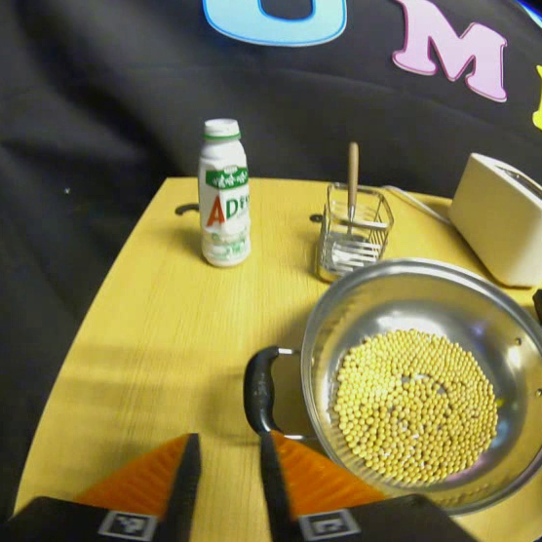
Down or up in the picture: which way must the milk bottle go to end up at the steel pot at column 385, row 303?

down

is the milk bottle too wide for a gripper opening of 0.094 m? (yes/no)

No

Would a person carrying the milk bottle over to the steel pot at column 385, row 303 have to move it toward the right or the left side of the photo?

right

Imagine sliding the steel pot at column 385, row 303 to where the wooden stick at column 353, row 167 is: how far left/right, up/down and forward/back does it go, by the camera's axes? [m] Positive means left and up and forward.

(+0.009, +0.198, +0.043)

